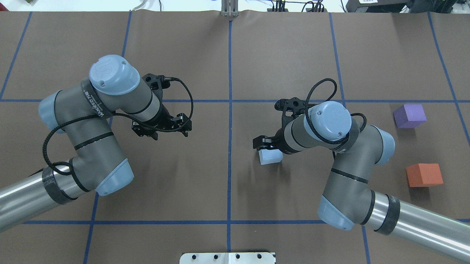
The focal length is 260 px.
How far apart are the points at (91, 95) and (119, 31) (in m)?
0.641
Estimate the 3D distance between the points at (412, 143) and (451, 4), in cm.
73.9
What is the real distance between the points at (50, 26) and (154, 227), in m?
0.885
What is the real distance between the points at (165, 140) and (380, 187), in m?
0.697
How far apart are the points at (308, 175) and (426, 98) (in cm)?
52.6
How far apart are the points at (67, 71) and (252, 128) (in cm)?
70.4
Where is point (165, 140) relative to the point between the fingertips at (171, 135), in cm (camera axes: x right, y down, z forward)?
-4.2, 1.9, 9.0
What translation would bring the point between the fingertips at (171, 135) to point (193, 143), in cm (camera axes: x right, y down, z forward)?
5.1, 2.7, 9.1
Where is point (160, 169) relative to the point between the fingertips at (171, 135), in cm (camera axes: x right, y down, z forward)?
-5.0, 10.8, 5.8
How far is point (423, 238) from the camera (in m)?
0.478
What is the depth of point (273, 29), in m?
1.016
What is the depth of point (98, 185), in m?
0.493
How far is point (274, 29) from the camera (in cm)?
101.5
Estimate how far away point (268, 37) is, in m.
0.999
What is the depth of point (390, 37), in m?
1.005
